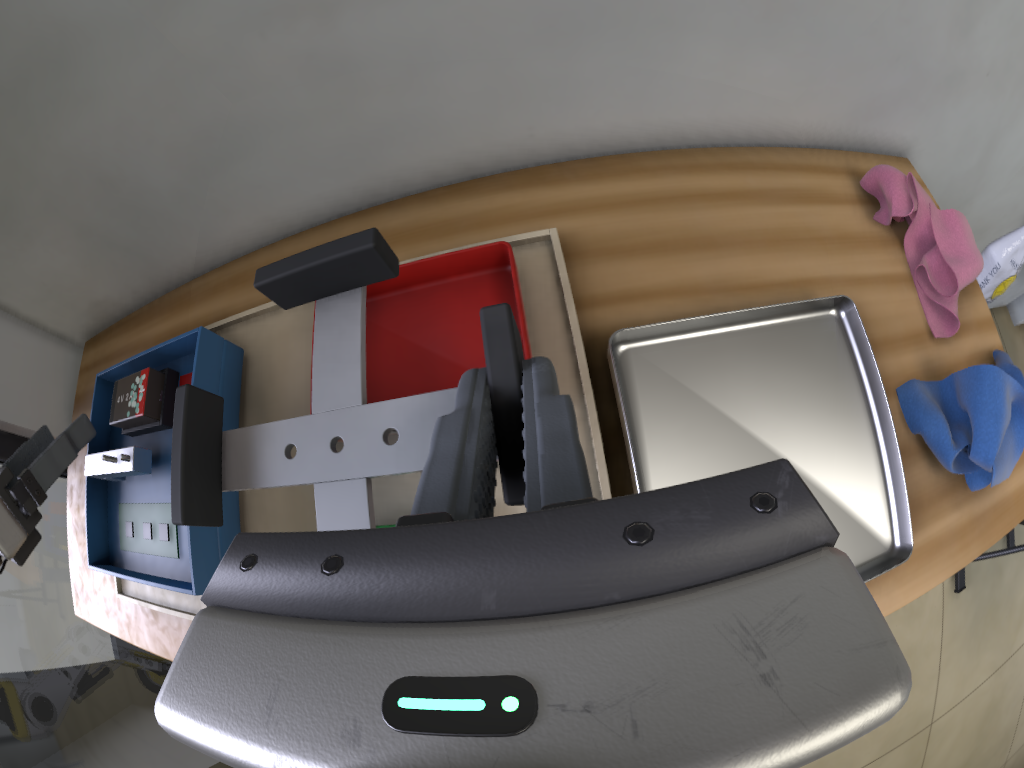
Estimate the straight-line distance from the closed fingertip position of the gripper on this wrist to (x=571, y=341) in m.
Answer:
0.150

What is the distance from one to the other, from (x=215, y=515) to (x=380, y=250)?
15.4 cm

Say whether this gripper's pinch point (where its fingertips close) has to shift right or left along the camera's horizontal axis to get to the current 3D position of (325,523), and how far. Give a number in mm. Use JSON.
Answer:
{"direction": "left", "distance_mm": 81}

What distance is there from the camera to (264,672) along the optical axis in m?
0.042

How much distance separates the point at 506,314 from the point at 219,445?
0.165m

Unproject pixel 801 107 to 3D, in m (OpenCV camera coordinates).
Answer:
(0.287, -0.274, 0.274)

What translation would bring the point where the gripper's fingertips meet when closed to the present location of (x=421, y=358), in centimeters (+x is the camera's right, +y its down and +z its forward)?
(-6.7, -2.0, 15.0)

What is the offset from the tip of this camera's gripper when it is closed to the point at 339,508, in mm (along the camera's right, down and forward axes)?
(-74, 53, 10)

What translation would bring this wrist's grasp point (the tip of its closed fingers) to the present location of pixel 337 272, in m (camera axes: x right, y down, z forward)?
(-0.080, -0.052, 0.023)

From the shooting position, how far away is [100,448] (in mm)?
295

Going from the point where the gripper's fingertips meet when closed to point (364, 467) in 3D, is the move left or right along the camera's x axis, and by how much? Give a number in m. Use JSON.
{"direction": "left", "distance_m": 0.062}

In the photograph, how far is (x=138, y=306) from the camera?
41.8 centimetres

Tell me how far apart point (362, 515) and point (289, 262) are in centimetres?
12.0

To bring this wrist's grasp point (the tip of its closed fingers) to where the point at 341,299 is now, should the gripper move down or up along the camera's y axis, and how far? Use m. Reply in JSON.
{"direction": "up", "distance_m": 0.043}

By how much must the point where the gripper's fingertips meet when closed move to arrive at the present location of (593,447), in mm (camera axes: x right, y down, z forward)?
(54, 41, 112)

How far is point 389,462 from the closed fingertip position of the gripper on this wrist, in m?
0.061

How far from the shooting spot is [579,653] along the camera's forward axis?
0.136 feet

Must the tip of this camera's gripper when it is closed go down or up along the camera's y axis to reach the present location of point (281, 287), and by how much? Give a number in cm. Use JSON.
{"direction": "up", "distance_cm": 4.8}

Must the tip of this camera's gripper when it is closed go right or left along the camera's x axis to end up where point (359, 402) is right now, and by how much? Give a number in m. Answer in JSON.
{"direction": "left", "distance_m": 0.067}

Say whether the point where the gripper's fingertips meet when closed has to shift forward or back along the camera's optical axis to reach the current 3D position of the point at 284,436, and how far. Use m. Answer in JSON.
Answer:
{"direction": "forward", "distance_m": 0.024}
